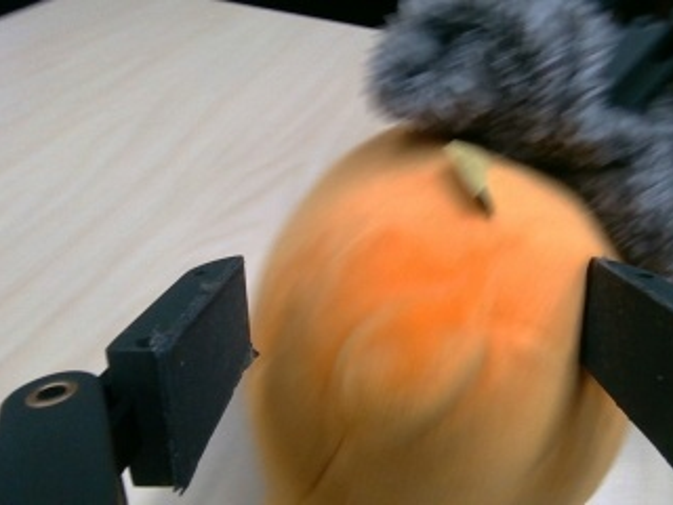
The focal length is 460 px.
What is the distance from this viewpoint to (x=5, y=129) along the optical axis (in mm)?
325

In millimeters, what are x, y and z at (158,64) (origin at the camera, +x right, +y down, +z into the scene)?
(-144, -154, 385)

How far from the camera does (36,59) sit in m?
0.395

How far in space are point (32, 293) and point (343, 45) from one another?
31.0 cm

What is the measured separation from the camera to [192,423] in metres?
0.072

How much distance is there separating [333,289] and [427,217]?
0.085 feet

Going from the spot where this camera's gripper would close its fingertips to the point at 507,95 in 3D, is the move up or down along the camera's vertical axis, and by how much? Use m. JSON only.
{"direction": "up", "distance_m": 0.044}

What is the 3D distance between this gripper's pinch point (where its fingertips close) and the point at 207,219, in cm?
17.3

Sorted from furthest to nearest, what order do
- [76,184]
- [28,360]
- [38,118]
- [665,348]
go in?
1. [38,118]
2. [76,184]
3. [28,360]
4. [665,348]

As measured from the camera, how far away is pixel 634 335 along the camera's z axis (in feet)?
0.241

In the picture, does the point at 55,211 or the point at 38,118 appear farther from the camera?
the point at 38,118

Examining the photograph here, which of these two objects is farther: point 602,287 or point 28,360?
point 28,360

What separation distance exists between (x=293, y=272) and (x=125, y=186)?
0.227 metres

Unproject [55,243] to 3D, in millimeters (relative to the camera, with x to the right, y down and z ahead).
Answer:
(-146, -5, 251)

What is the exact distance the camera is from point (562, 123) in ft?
0.335

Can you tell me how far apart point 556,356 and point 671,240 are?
0.056 metres

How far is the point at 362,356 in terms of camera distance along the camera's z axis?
0.075 meters

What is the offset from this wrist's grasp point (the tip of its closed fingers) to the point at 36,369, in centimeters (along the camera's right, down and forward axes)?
(-14.3, 4.1, 8.8)

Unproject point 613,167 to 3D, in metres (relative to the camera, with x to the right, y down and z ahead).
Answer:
(0.071, -0.022, 0.111)

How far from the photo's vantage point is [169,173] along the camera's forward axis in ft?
0.942

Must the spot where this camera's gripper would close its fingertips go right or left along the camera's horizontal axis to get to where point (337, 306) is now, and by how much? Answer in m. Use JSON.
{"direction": "left", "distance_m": 0.019}

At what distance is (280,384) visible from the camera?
0.287 feet

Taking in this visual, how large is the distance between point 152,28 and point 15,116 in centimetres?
16.0

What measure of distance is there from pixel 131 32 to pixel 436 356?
1.501ft

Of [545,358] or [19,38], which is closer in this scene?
[545,358]

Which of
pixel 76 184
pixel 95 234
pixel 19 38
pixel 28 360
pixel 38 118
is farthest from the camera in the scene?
pixel 19 38

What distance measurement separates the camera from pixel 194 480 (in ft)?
0.549
